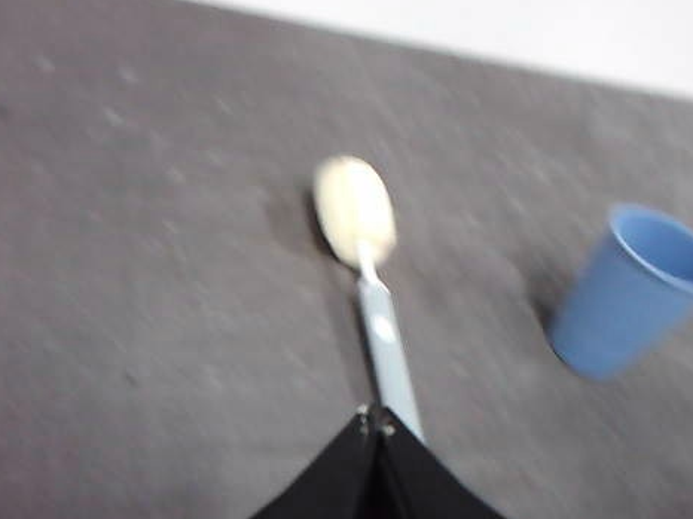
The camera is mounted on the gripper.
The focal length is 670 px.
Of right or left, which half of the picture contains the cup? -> right
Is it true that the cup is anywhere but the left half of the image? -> yes
